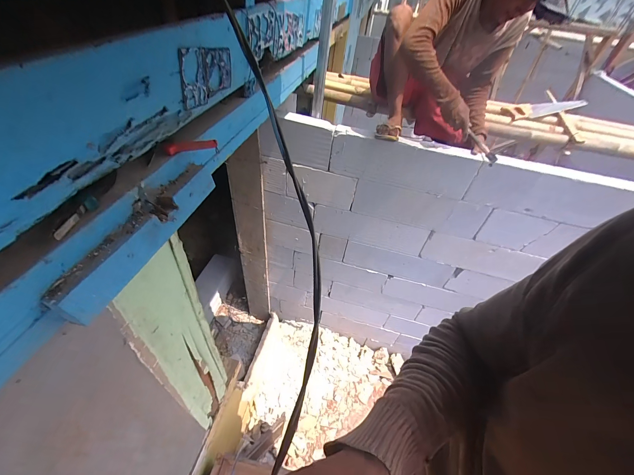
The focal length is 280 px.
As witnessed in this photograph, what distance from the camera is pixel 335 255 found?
1.639m

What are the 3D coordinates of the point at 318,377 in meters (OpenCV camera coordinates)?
(0.014, 1.017, 2.007)

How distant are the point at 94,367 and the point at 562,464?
1.954ft

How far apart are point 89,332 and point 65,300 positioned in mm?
133

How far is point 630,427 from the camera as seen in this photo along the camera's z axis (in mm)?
157

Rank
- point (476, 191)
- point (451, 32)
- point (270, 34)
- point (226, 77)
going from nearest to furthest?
point (226, 77)
point (270, 34)
point (451, 32)
point (476, 191)

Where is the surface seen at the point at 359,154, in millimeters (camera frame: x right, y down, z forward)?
(179, -350, 1164)

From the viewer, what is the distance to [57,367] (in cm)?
38.7

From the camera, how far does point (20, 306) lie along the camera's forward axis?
0.305 metres

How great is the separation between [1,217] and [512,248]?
5.061 feet

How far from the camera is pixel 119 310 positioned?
1.538ft

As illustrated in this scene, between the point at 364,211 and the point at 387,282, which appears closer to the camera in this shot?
the point at 364,211

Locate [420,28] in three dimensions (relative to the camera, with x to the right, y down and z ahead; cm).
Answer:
(31.1, -63.1, 83.1)

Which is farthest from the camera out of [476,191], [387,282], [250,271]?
[250,271]

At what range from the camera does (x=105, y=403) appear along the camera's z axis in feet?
1.634

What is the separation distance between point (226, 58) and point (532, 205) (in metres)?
1.209

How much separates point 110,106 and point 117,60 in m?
0.055

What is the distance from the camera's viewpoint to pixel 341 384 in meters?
1.988

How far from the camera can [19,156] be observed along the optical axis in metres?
0.272

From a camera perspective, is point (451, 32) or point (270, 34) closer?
point (270, 34)

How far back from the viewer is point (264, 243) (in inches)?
66.26

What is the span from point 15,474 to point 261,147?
1168 mm

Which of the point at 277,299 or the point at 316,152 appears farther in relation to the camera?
the point at 277,299
